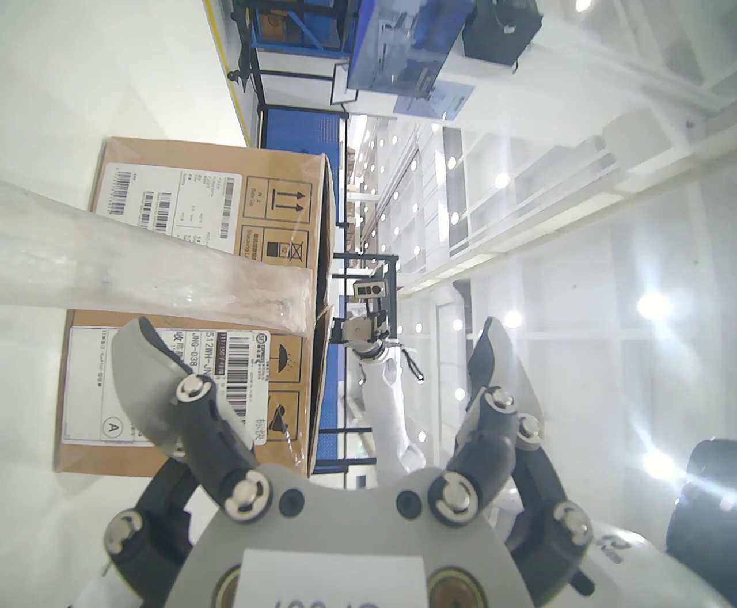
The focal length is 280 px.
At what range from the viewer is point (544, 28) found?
8.975ft

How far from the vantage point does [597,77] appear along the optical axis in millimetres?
2942

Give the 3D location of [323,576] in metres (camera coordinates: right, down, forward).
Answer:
(-0.005, 0.045, 0.044)

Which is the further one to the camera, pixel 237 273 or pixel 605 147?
pixel 605 147

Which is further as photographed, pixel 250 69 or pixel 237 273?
pixel 250 69

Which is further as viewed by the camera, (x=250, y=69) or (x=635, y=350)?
(x=635, y=350)

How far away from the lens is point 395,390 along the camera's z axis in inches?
23.55

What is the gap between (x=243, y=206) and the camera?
0.642 ft

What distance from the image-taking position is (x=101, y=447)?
0.162 metres

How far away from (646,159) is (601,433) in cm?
403.8

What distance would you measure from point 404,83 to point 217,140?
2899 millimetres

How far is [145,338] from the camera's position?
3.27 inches

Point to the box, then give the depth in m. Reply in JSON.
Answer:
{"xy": [190, 242], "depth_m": 0.119}

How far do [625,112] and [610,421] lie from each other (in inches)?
176.73

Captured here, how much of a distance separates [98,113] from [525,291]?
6210 mm

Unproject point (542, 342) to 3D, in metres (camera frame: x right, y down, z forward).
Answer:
(3.527, 0.627, 5.008)

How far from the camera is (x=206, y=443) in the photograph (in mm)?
65

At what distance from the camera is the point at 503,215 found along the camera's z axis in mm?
4885
